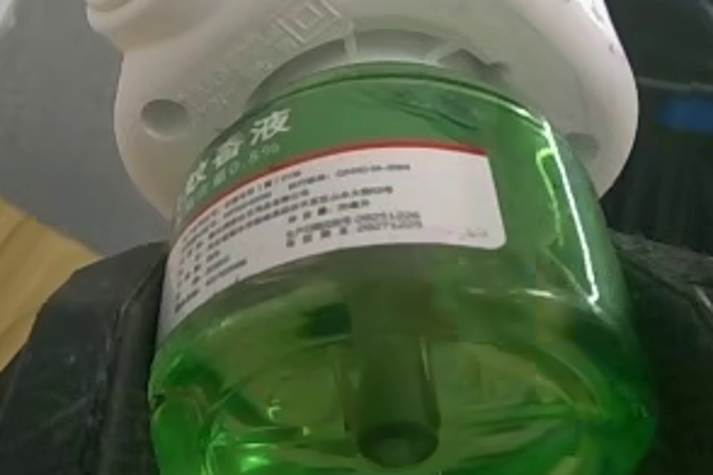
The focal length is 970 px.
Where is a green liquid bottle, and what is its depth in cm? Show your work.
Position in the image: (396, 369)
Endpoints: (161, 328), (623, 299)
Span in pixels = √((623 - 161)² + (328 - 299)²) = 463 px
Actual span ≈ 3.6 cm
Depth = focal length × actual span / span in pixels = 970 × 3.6 / 463 = 7.5 cm
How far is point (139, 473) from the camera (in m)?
0.074
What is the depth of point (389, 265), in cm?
7.0
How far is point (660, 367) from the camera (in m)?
0.078
